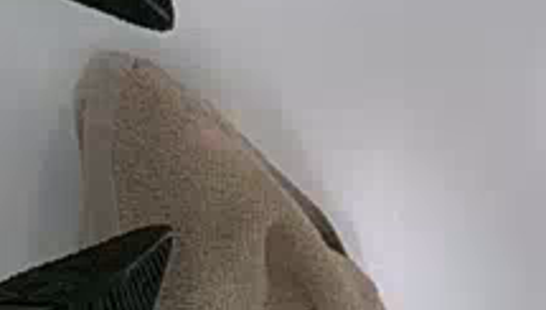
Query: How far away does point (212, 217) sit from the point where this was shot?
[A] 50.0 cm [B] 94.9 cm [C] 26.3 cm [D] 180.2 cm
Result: C
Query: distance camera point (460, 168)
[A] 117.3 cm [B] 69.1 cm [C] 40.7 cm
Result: C
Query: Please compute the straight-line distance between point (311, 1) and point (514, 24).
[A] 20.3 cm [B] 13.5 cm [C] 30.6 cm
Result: A
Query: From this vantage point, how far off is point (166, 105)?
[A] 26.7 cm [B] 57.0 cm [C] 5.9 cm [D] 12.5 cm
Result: A
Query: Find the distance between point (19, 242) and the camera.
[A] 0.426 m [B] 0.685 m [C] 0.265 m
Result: C
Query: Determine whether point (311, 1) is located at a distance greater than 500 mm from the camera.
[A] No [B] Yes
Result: A
